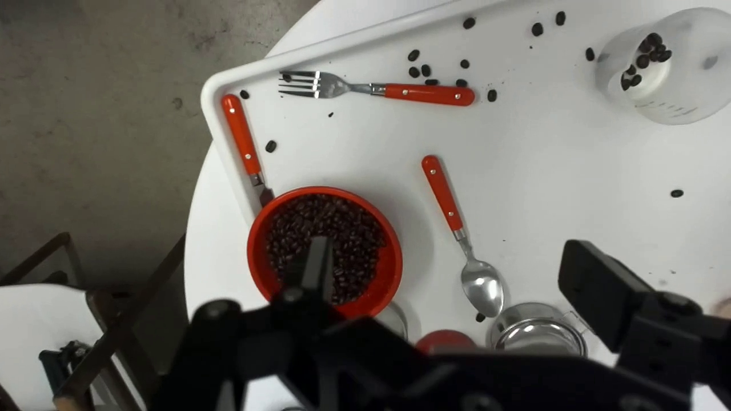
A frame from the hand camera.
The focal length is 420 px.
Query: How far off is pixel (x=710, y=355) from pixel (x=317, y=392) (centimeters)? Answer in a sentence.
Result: Pixel (x=710, y=355) lies at a distance from pixel (x=317, y=392) of about 10.5 centimeters.
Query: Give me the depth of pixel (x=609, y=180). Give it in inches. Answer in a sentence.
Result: From the lens, pixel (x=609, y=180) is about 16.8 inches away.
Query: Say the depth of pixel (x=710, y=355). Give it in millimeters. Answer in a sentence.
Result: Pixel (x=710, y=355) lies at roughly 113 millimeters from the camera.
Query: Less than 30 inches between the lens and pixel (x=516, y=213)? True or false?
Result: true
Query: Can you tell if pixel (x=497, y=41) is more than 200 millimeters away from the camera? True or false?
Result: true
